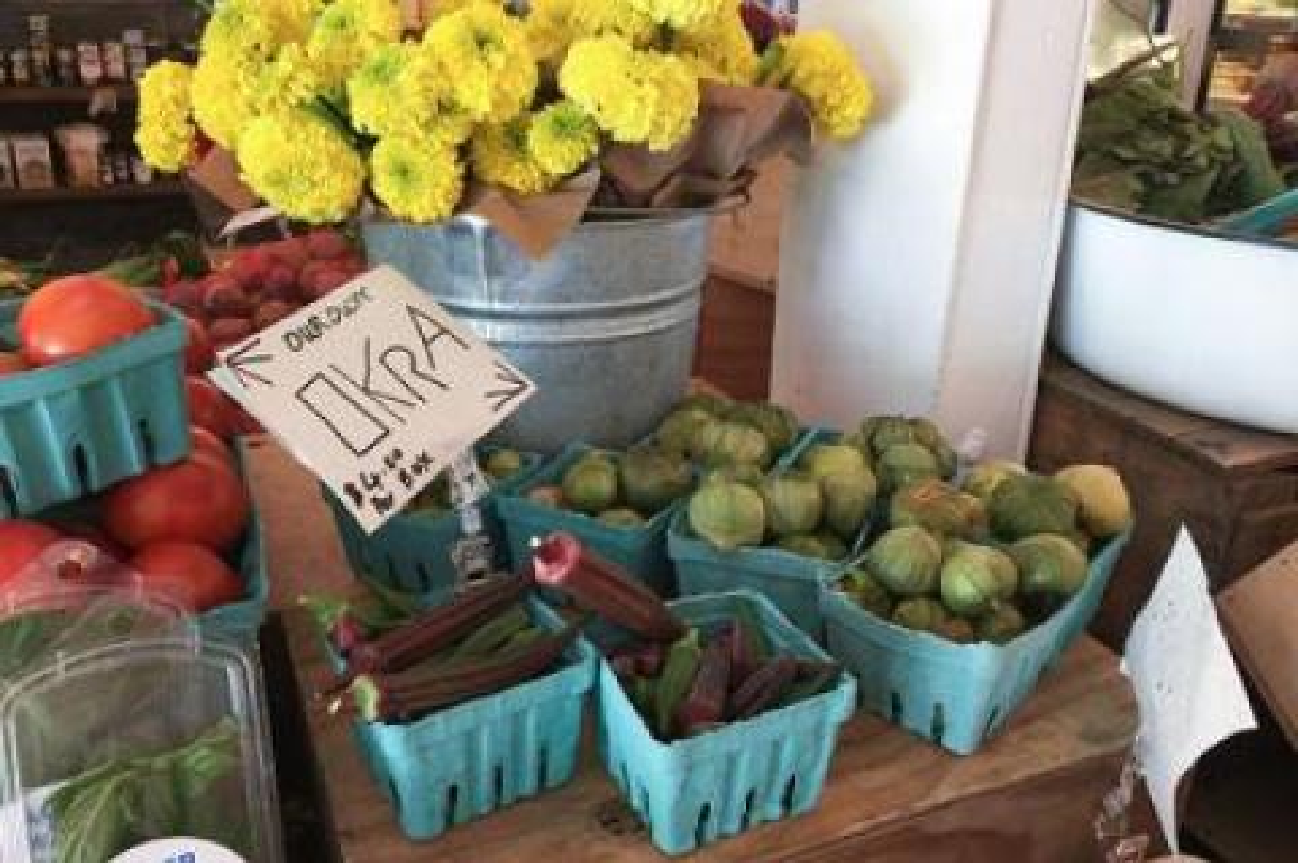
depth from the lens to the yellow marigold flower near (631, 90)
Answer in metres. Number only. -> 1.17
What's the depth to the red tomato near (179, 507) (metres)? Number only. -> 1.15
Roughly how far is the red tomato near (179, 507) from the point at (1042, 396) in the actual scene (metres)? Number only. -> 0.74
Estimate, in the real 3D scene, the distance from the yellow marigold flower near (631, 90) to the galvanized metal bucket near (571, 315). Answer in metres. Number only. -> 0.19
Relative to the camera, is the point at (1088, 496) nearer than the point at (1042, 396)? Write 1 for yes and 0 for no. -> 1
